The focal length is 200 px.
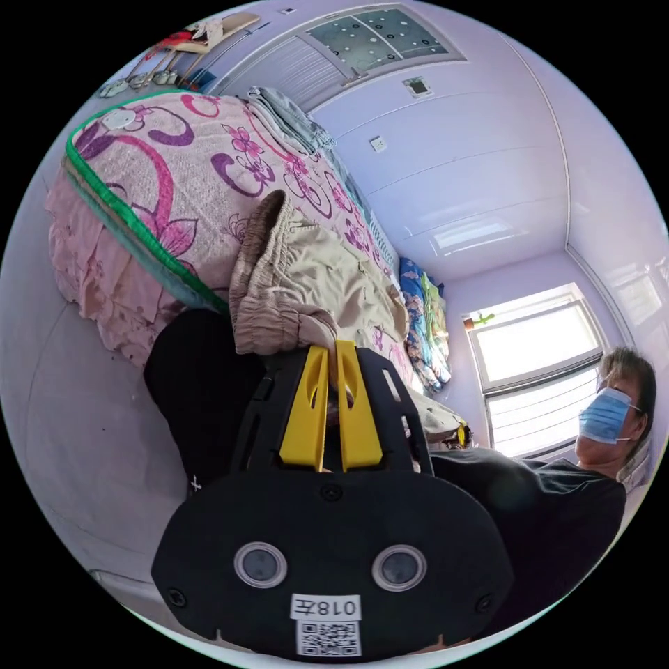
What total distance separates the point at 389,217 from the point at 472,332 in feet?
6.07

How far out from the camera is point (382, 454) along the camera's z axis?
0.208ft

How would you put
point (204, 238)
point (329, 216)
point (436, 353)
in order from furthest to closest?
point (436, 353), point (329, 216), point (204, 238)

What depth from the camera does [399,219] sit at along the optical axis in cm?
206.9

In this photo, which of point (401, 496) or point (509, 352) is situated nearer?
point (401, 496)

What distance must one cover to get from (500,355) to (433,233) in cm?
177.2

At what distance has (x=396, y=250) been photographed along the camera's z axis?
2439 millimetres

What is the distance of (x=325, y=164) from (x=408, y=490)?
1.62 meters

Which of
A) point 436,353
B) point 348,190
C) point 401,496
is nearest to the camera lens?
point 401,496

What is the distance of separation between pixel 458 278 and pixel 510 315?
3.274 feet

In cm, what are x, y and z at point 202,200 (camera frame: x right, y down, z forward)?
(-25.8, -26.9, 26.4)

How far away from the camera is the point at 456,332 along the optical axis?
2.33m

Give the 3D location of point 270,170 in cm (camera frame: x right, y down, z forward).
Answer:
(-22.2, -57.4, 49.0)

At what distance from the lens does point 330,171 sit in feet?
3.54

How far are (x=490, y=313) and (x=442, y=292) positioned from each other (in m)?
0.78

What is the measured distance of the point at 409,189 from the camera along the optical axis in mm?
1734

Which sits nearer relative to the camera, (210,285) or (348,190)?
(210,285)

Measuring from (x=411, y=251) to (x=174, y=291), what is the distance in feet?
9.04

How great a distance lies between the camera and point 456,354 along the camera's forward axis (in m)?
2.21

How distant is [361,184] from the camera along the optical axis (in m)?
1.77

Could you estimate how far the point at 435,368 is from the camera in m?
1.72

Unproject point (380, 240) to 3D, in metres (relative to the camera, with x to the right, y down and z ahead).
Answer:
(0.460, -1.049, 1.880)
